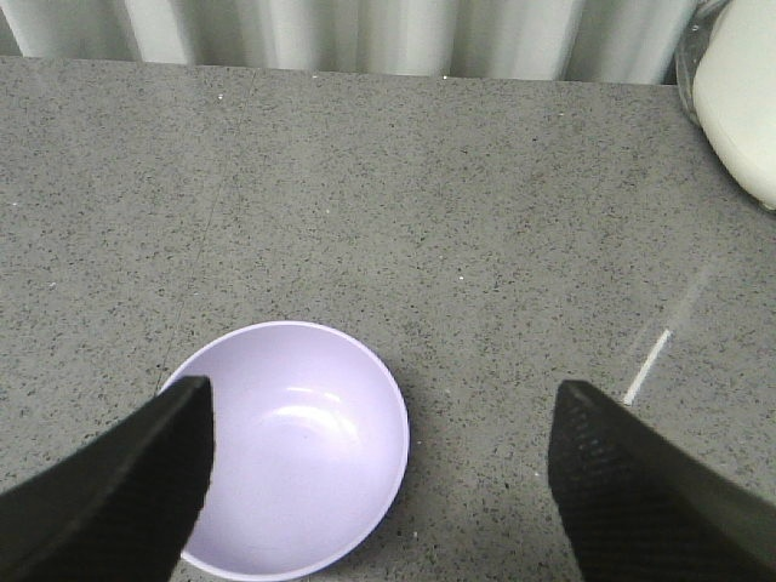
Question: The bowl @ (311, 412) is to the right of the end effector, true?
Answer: no

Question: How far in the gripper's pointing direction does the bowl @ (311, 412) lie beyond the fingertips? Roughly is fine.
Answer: 20 centimetres

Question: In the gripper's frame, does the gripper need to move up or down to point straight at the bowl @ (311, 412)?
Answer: down

